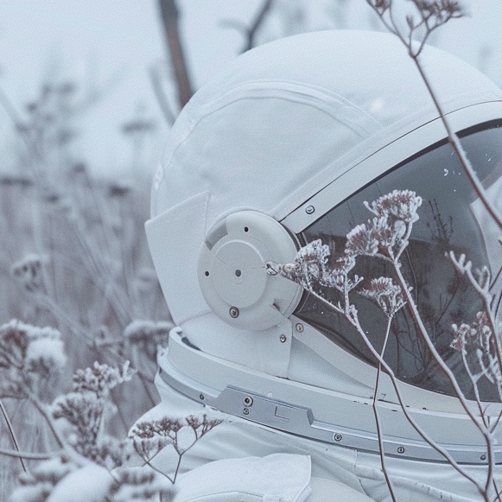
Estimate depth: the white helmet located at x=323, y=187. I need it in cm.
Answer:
The camera is 133.8 cm from the white helmet located at x=323, y=187.
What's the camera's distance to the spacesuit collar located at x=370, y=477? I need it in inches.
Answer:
The depth is 51.4 in.
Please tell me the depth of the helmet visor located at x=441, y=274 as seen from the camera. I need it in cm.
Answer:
The helmet visor located at x=441, y=274 sits about 132.6 cm away.
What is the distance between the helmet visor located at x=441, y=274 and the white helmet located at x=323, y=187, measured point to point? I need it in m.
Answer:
It comes to 0.116 m.
